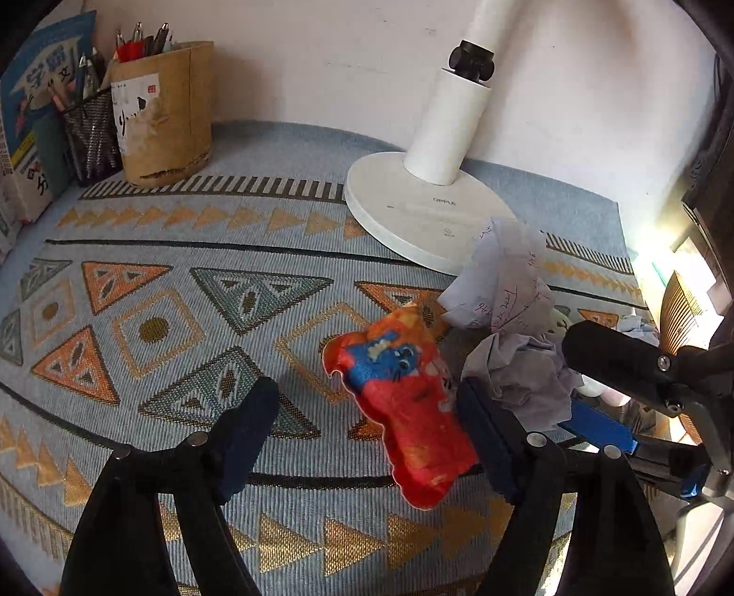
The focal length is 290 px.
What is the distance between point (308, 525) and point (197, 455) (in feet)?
0.193

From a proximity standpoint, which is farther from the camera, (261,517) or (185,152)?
(185,152)

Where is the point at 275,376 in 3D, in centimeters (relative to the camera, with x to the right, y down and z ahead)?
(-4.3, 3.6, 12.5)

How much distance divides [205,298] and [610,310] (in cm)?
36.1

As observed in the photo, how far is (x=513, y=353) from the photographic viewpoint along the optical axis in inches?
4.16

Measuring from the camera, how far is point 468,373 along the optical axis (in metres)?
0.111

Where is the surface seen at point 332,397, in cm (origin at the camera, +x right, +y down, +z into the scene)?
(-1.6, 4.5, 12.6)

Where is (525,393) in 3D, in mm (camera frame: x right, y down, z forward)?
(66, 39, 103)

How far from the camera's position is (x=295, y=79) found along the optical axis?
218mm

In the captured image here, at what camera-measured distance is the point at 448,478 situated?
0.097 m

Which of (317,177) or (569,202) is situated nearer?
(317,177)

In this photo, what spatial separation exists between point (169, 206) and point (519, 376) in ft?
0.824

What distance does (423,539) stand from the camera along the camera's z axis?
91mm

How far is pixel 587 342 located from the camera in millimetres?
75

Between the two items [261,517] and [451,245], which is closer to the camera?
[261,517]

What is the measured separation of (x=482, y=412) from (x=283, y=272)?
129 millimetres

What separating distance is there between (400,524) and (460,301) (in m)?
0.114

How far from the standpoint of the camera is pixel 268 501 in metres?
0.091

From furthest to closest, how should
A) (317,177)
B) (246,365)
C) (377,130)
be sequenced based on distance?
1. (377,130)
2. (317,177)
3. (246,365)

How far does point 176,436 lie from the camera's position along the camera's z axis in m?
0.095

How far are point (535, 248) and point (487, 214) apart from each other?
10.8cm

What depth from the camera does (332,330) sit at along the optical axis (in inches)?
5.81

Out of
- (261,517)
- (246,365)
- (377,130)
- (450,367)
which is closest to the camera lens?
(261,517)
